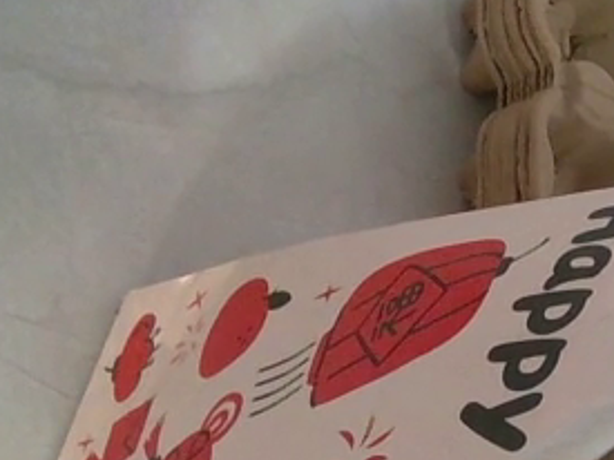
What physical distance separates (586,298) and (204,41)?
324mm

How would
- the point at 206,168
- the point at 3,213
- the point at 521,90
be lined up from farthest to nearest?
the point at 521,90, the point at 206,168, the point at 3,213

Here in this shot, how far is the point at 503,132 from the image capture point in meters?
0.463

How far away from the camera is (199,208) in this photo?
1.361 feet

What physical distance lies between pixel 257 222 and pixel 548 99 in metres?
0.161

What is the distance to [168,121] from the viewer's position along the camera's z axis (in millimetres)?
417

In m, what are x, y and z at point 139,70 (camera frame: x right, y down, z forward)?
(-0.076, -0.072, 0.415)

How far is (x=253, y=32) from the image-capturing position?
454mm

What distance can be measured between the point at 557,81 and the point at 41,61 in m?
0.252

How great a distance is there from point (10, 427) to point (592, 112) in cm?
32.6

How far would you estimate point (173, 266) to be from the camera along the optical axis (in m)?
0.401

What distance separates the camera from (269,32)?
18.10 inches

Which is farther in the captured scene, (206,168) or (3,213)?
(206,168)

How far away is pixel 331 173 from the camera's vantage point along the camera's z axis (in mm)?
461

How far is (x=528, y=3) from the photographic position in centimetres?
46.1

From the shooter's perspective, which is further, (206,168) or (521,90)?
(521,90)

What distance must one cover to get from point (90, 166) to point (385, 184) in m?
0.163

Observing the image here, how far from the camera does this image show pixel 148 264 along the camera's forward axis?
0.395 metres

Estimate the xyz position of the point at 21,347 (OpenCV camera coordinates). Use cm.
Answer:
(-11.3, 4.7, 35.8)

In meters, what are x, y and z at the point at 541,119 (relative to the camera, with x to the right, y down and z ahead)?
(0.119, -0.056, 0.441)

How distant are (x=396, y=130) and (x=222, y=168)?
0.378ft

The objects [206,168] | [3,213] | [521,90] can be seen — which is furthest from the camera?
[521,90]
